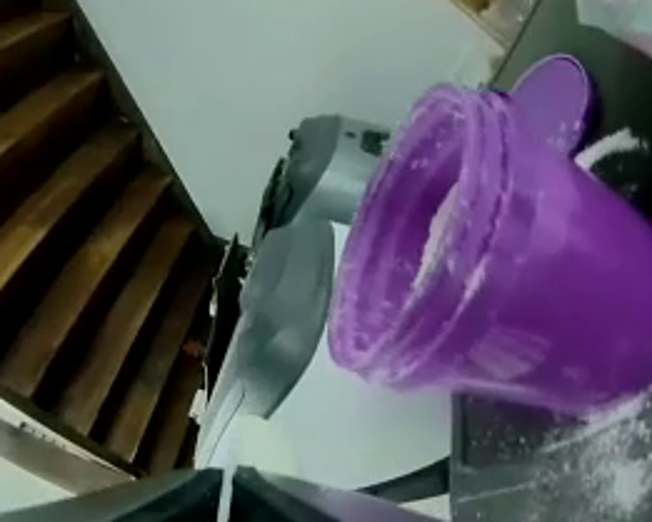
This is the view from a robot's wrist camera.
Could you estimate how far the spot at (288, 360) is from the camera?
A: 510 mm B: 209 mm C: 326 mm
A
Estimate the real-world distance between the spot at (460, 31) and the spot at (555, 330).
A: 1477 mm B: 681 mm C: 3202 mm D: 6942 mm
A
I need to know if the spot at (31, 221) is closer than 1600 mm to the camera.
A: Yes B: No
A
camera to the spot at (460, 31) distance pls
A: 13491 mm B: 1293 mm C: 6174 mm D: 2825 mm
B
Is the spot at (555, 330) less than 120 mm out from the lens?
A: No B: Yes
A
